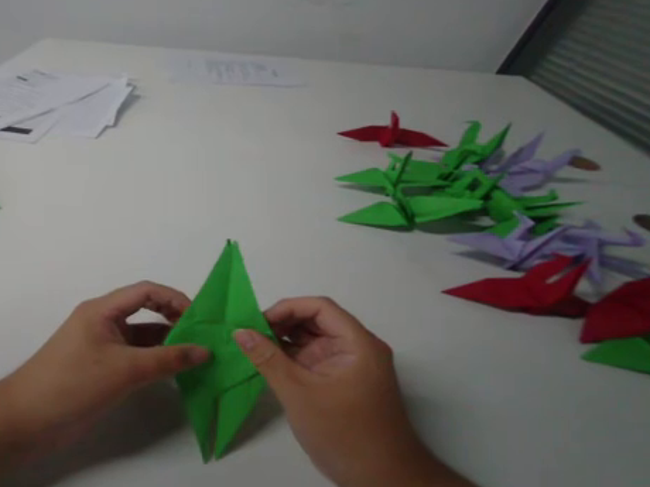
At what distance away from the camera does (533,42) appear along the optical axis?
1.17 m

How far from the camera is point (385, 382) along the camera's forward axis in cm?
30.1

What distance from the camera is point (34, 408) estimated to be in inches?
9.32

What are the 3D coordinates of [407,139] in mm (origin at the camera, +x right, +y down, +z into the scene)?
(118, -208, 720)

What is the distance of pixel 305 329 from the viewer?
1.137 ft

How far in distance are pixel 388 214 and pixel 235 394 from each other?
33.6cm

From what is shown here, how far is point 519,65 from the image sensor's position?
1208 millimetres

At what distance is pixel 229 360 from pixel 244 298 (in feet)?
0.18

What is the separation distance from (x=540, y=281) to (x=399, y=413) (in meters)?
0.27

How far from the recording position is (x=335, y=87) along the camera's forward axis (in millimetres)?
870

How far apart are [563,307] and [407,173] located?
24.6cm

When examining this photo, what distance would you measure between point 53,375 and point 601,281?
1.750ft

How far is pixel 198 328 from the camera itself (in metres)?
0.30

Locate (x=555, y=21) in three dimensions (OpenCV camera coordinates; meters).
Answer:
(0.503, -0.670, 1.135)

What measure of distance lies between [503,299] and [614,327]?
86mm

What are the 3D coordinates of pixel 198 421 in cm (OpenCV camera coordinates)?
(-8.4, 15.3, 31.3)

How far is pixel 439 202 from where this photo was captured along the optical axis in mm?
587

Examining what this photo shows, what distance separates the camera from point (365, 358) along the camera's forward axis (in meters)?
0.30
